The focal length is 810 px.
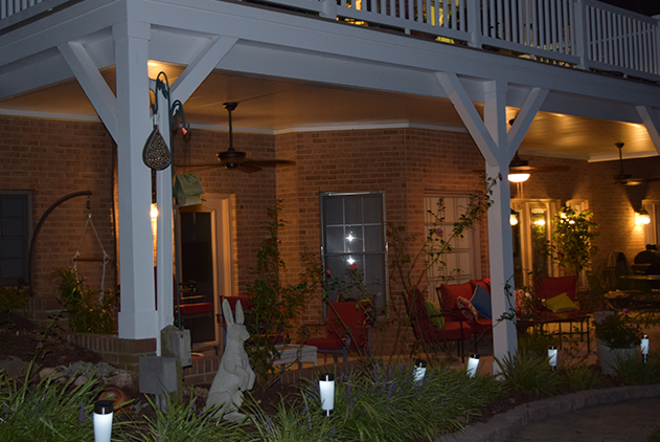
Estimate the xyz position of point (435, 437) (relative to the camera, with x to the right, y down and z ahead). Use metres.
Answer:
(0.70, 1.43, 5.40)

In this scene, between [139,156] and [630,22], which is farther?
[630,22]

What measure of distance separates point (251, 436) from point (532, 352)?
3819mm

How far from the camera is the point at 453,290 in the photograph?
436 inches

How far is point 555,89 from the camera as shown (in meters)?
8.95

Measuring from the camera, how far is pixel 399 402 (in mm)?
5490

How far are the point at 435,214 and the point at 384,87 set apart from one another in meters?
3.87

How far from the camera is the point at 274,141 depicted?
37.1 feet

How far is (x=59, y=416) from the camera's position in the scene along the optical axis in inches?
171

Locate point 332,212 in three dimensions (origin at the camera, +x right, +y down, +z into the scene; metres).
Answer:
(0.03, -0.12, 11.19)

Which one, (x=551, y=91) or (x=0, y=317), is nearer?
(x=0, y=317)

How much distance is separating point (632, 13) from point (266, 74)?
5961mm

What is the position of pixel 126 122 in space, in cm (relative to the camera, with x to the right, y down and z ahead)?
(-139, -67, 550)

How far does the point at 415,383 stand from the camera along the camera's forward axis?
229 inches

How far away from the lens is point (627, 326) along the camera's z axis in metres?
8.42

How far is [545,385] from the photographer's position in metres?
7.13

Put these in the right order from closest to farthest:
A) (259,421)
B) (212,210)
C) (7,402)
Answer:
1. (7,402)
2. (259,421)
3. (212,210)

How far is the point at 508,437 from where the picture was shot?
6096 mm

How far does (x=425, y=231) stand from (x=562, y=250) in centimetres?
469

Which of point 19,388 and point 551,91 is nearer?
point 19,388

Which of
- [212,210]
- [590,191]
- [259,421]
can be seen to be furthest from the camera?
[590,191]

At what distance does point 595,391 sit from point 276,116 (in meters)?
5.06

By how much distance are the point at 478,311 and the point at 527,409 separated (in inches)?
180
